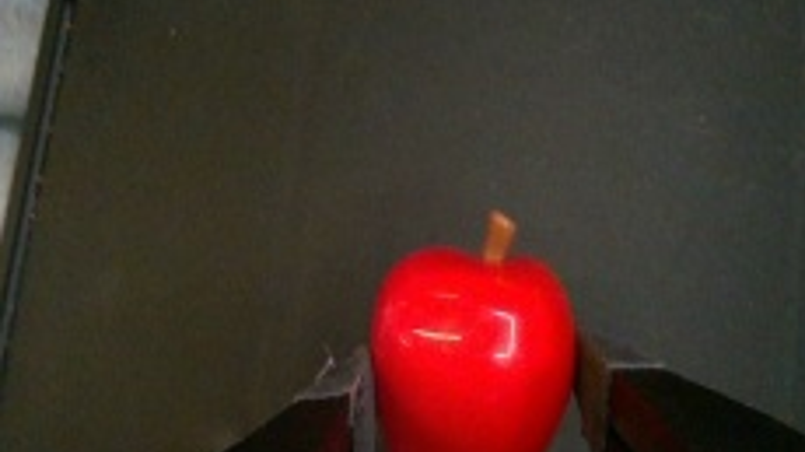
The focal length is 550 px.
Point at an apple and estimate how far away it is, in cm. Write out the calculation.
Location: (474, 359)
Edge pixels: (376, 367), (572, 367)
Size in pixels = 572 - 376 = 196 px
Actual size ≈ 4.6 cm
Depth = focal length × actual size / size in pixels = 550 × 4.6 / 196 = 12.9 cm
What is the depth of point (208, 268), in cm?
25.5
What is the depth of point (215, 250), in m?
0.26
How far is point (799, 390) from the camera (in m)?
0.23
